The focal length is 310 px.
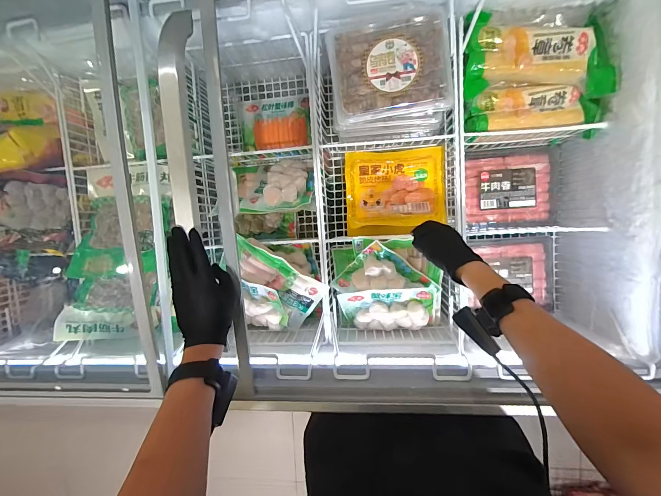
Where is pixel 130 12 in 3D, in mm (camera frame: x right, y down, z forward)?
(-338, -398, 522)

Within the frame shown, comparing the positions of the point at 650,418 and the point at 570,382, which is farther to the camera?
the point at 570,382

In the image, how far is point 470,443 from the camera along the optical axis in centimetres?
44.8

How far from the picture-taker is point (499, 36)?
1.820 ft

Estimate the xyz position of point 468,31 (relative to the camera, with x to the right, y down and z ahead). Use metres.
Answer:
(0.251, -0.391, 0.559)

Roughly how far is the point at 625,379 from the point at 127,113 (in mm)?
972

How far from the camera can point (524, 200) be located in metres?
0.689

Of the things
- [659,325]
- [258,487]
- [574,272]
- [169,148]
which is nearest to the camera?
[169,148]

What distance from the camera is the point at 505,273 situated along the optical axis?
0.704 meters

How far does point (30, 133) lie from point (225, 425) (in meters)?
1.552

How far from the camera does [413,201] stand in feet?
2.217

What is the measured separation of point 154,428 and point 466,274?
422mm

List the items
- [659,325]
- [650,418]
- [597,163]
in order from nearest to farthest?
[650,418], [659,325], [597,163]

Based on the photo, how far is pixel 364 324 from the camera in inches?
27.51

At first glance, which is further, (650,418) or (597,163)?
(597,163)

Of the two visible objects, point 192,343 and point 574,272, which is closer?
point 192,343

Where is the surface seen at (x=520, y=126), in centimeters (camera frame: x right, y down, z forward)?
(37.2, -23.8, 60.4)

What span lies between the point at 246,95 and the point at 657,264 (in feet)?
2.919

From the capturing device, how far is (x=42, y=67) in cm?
62.4

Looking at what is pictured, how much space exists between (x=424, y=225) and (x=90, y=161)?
0.794 metres

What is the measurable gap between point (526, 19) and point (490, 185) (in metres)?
0.309

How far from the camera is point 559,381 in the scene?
0.331 m

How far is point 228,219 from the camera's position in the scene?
1.604 ft
